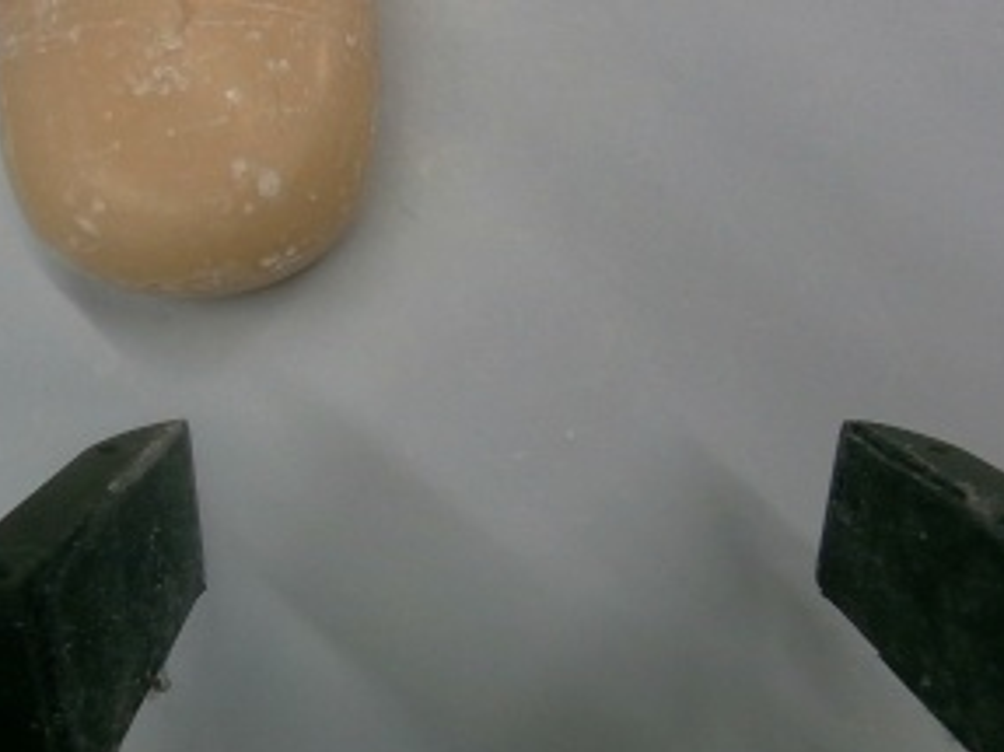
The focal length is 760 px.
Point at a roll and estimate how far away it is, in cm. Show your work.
Location: (187, 134)
Edge pixels: (1, 146), (369, 146)
Size in pixels = 369 − 1 = 368 px
True size ≈ 5.1 cm
Depth = focal length × true size / size in pixels = 760 × 5.1 / 368 = 10.5 cm
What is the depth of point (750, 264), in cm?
12.3
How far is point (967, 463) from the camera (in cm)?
7.7
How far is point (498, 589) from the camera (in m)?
0.114
